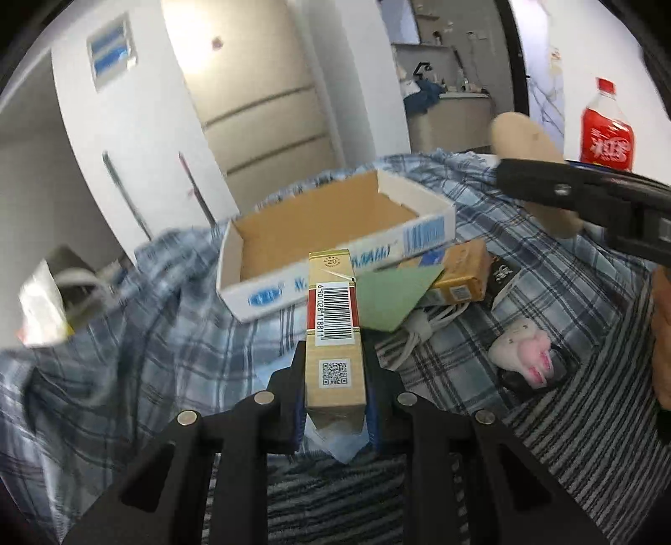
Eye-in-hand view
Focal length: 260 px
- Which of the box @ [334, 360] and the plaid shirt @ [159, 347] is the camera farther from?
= plaid shirt
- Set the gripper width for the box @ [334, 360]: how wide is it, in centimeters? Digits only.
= 2.1
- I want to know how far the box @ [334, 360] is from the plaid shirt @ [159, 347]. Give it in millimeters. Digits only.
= 246
